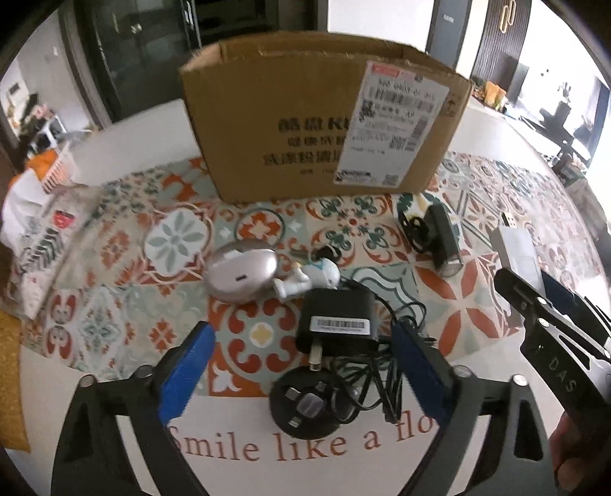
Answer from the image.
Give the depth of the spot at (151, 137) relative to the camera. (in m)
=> 0.332 meters
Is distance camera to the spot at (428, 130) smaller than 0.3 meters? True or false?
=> true
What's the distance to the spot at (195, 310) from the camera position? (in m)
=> 0.185 meters
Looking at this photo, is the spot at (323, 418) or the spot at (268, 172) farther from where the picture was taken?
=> the spot at (268, 172)
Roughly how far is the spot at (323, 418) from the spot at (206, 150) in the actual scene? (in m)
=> 0.218 meters
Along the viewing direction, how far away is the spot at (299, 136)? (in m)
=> 0.169 meters
